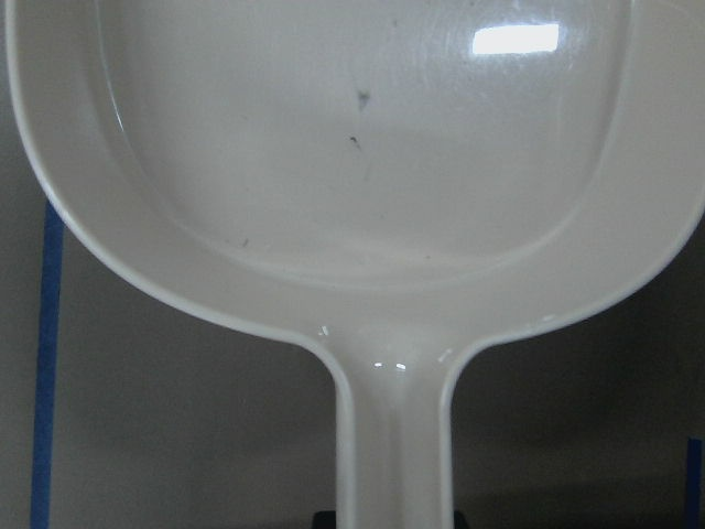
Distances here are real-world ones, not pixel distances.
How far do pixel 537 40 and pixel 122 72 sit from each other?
0.154 metres

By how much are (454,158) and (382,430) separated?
105 mm

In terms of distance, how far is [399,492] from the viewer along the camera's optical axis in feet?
0.455

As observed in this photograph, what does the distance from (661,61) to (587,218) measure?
0.199 feet

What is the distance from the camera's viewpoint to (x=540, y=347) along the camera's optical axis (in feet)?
1.038

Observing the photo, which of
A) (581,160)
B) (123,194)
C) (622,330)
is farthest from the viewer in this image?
(622,330)

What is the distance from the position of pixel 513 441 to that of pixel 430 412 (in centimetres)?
19.7

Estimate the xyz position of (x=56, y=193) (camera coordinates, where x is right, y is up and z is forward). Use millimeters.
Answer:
(-85, 21, 147)

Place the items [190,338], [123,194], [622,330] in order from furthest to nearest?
[622,330] → [190,338] → [123,194]

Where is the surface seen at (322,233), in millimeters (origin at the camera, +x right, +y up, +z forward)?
(-11, 13, 190)

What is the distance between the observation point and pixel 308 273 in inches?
7.25

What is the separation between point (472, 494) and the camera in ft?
1.018

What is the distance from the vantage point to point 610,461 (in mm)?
320

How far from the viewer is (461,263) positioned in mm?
189

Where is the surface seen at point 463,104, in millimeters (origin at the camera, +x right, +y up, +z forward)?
(42, 62, 193)

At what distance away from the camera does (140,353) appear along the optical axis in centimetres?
28.8

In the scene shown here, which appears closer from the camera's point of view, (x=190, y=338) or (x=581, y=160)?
(x=581, y=160)

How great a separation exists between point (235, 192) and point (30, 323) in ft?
0.565

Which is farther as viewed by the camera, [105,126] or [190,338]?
[190,338]

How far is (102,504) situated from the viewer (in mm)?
285

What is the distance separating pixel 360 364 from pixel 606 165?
4.70 inches

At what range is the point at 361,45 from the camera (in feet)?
0.625

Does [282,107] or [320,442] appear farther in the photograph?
[320,442]
